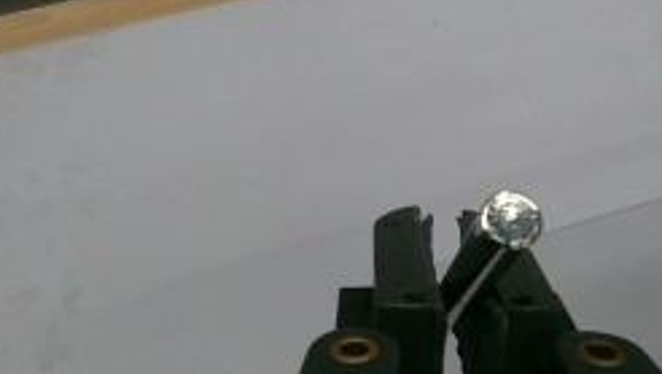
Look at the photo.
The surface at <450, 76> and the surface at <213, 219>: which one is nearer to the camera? the surface at <213, 219>
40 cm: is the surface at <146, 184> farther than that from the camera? no
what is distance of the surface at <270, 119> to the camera 29.4 cm
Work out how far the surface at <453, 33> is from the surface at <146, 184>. 18.1 cm
